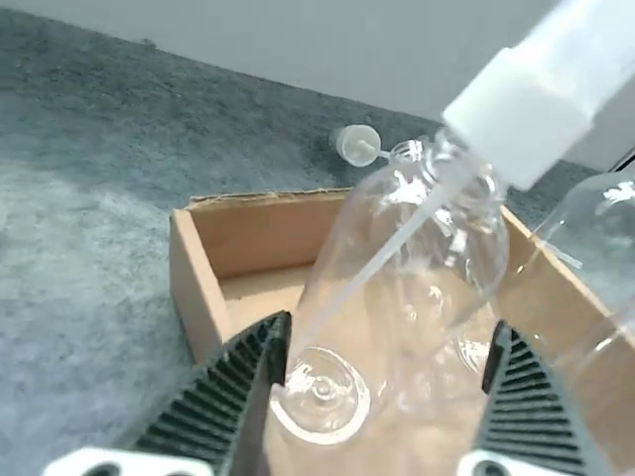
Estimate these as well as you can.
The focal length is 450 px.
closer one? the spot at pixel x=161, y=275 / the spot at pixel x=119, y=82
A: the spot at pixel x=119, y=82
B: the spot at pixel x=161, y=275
B

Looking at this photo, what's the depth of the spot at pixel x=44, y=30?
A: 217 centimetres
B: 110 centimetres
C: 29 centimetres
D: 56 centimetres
C

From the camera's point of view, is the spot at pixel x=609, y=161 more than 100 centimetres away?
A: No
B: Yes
A

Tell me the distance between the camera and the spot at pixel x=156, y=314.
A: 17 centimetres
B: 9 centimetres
A

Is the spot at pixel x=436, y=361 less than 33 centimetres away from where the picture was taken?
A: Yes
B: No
A

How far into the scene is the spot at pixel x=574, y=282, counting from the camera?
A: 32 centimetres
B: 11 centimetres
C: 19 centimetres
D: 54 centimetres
C

